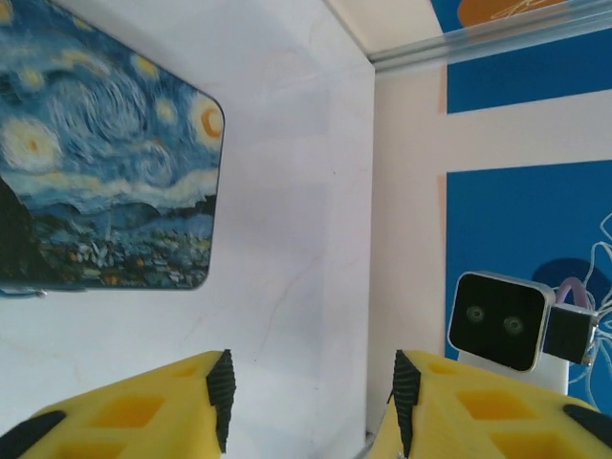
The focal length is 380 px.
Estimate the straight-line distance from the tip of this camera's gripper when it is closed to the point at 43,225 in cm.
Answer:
14.1

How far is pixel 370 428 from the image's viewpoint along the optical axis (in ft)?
2.335

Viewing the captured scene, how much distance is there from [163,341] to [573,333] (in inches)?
10.98

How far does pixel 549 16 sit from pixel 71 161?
0.741m

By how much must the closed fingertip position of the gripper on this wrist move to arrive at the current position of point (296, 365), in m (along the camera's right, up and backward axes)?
(-0.014, -0.140, -0.387)

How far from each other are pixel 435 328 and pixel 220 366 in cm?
66.1

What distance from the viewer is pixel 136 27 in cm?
28.8

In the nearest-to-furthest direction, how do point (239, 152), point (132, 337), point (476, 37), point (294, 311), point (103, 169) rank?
point (103, 169) → point (132, 337) → point (239, 152) → point (294, 311) → point (476, 37)

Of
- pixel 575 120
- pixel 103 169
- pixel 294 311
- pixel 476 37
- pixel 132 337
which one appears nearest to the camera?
pixel 103 169

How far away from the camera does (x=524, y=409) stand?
0.208 feet

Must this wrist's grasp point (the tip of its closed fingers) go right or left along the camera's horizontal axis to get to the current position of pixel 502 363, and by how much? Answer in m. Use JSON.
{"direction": "right", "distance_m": 0.095}

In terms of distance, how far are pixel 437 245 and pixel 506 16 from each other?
0.406 metres

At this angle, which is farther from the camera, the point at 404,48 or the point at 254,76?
the point at 404,48

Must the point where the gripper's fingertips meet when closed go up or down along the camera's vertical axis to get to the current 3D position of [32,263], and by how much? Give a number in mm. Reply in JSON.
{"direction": "up", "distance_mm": 20}

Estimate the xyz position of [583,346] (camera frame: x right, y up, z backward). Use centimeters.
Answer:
(13.0, -5.5, -17.4)

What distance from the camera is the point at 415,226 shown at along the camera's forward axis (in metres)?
0.710

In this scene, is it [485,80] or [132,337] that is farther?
[485,80]

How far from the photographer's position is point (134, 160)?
7.95 inches

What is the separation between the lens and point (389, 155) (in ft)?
2.458

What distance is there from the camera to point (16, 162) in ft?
0.509

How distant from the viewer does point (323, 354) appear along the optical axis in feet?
1.775

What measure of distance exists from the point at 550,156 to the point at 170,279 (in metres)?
0.640

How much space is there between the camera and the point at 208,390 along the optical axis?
74mm

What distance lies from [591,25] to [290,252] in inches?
23.88

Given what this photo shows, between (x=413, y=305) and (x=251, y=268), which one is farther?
(x=413, y=305)

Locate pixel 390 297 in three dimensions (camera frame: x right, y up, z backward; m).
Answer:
(0.160, -0.131, -0.716)

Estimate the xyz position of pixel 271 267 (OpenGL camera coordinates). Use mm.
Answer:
(-41, -44, -434)
